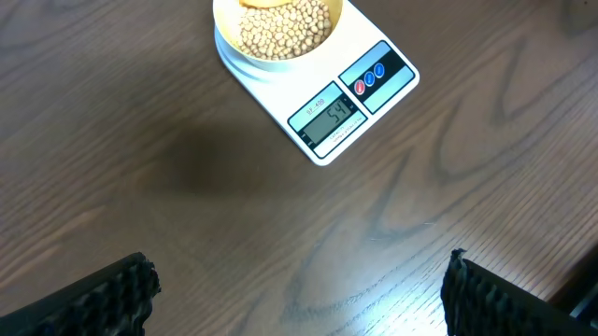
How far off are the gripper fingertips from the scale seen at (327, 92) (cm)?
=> 25.3 centimeters
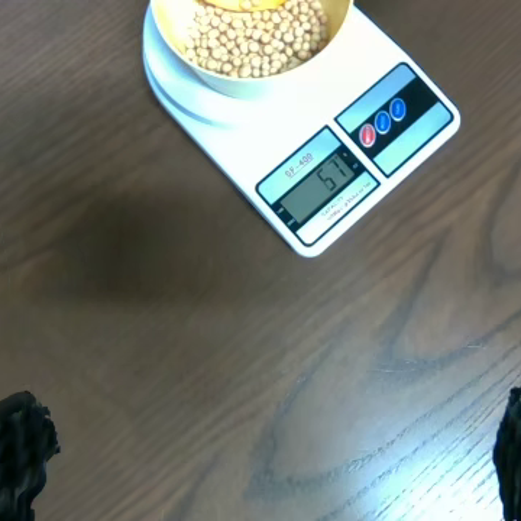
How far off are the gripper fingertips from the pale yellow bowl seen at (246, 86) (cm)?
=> 23.8 centimeters
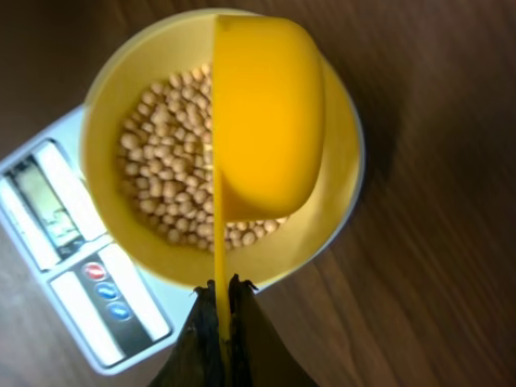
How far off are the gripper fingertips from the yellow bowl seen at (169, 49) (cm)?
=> 12.0 centimeters
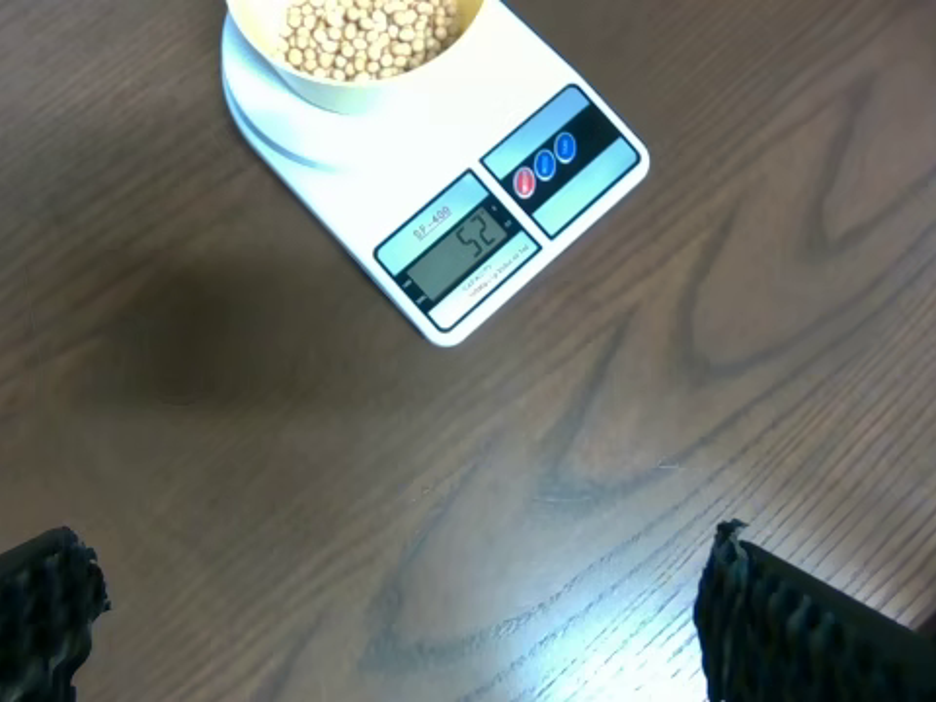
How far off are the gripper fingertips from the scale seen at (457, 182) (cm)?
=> 25.8 centimeters
